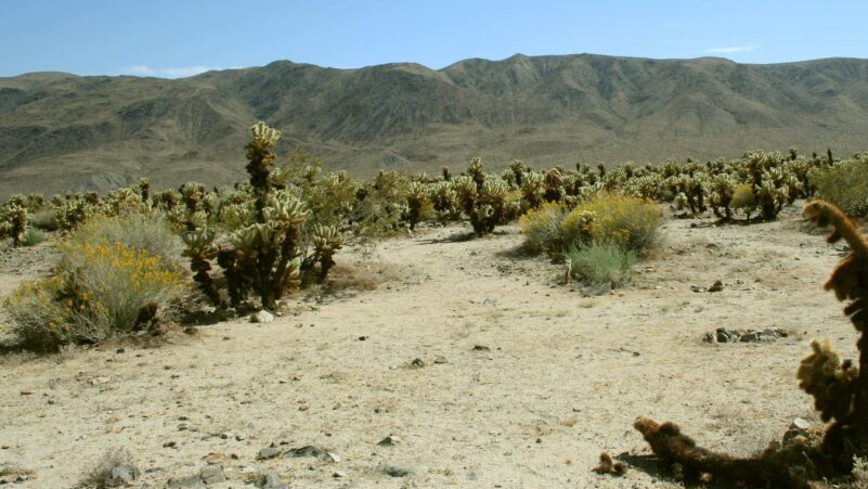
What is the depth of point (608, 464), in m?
5.71
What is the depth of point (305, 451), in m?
6.23
